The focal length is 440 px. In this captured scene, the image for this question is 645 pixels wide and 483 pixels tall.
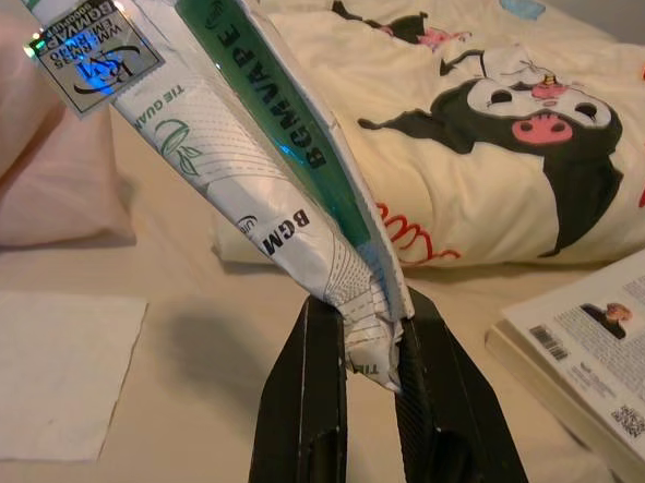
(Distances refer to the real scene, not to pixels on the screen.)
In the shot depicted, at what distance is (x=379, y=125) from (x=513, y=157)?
0.105 metres

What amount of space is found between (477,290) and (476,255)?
1.31 inches

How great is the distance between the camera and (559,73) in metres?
0.448

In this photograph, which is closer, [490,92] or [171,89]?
[171,89]

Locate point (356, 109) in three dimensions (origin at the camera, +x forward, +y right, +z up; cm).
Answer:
(37.3, 2.9, 11.1)

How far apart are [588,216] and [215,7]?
0.330 m

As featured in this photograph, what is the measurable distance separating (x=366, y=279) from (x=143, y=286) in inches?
9.69

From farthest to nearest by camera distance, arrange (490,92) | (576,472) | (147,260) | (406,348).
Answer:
(490,92)
(147,260)
(576,472)
(406,348)

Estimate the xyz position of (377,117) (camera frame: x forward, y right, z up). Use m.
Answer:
(0.370, 0.046, 0.104)

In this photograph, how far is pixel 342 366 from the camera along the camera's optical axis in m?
0.075

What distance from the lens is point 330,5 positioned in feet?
2.765

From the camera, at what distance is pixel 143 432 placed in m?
0.226

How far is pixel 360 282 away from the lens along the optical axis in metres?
0.086

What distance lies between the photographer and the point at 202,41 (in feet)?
0.304

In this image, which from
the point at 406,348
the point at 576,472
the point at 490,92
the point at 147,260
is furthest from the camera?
the point at 490,92

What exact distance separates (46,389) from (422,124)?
0.316 m

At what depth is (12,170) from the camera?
282mm

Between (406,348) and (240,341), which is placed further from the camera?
(240,341)

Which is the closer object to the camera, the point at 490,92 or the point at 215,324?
the point at 215,324

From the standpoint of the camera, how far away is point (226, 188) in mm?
86

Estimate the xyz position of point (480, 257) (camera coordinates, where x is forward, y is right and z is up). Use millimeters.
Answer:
(335, 120, -12)

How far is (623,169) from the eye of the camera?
335 millimetres

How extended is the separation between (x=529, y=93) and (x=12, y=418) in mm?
441
